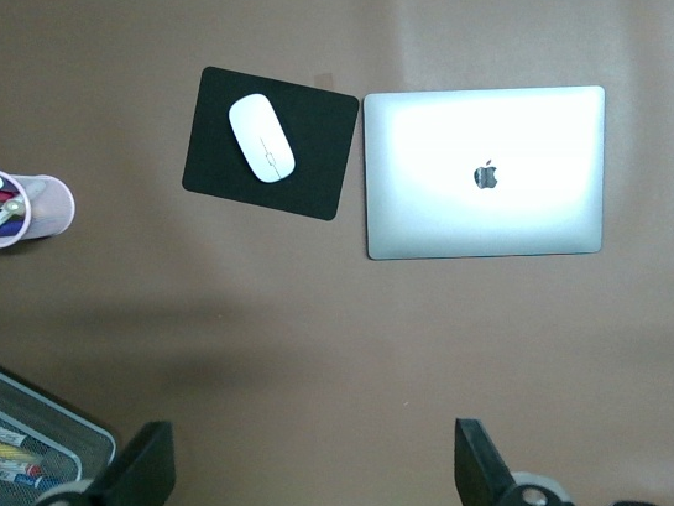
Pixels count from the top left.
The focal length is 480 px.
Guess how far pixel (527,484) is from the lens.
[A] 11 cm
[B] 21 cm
A

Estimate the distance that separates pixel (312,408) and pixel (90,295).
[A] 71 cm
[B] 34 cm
B

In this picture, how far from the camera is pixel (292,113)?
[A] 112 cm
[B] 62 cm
B

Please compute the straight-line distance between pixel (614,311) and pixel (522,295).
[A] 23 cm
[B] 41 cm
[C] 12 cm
C

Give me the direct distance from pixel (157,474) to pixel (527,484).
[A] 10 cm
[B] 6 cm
A

